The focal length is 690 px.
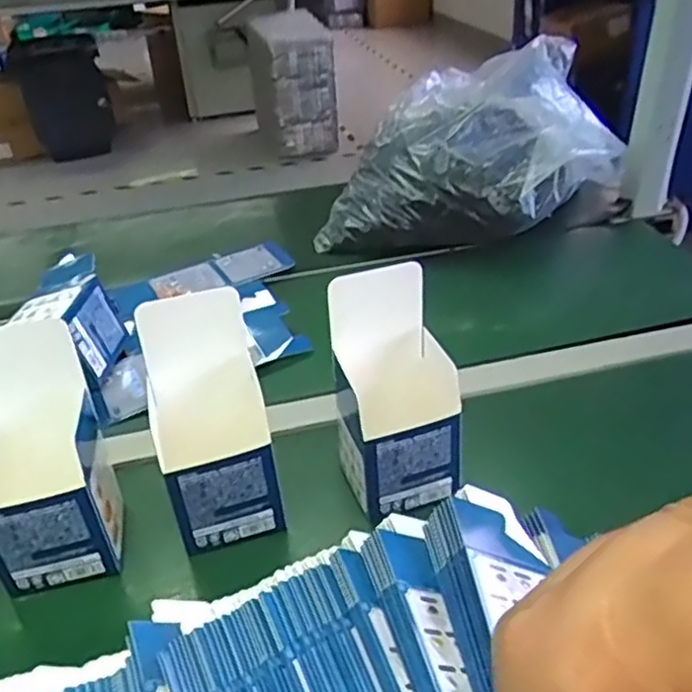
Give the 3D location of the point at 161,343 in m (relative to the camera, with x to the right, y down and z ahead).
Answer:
(-0.136, -0.002, 0.505)

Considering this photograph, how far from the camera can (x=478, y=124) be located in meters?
0.879

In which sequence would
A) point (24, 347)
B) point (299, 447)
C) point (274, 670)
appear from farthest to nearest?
point (299, 447) → point (24, 347) → point (274, 670)

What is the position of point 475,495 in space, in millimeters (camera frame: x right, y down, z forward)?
(82, 95, 434)

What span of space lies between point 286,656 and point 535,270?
84.7cm

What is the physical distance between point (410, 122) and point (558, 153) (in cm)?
20.9

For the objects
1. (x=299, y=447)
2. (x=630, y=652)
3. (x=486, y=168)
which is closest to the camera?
(x=630, y=652)

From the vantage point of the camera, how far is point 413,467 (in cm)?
53.6

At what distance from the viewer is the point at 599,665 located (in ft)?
0.470

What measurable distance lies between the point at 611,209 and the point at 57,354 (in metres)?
0.773

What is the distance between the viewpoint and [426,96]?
0.962 m

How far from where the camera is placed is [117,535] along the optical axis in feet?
1.782

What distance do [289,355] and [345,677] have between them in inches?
16.21

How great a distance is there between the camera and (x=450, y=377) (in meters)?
0.522

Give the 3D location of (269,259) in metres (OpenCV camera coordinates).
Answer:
(-0.101, -0.114, 0.903)

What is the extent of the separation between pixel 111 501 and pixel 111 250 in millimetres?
576

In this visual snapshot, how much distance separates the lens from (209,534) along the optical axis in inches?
20.98

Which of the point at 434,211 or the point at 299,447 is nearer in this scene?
the point at 299,447

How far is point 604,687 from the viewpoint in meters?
0.141

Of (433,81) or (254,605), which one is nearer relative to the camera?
(254,605)

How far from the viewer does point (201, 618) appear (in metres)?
0.384

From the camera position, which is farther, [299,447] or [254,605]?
[299,447]

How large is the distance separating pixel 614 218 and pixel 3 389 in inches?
31.76
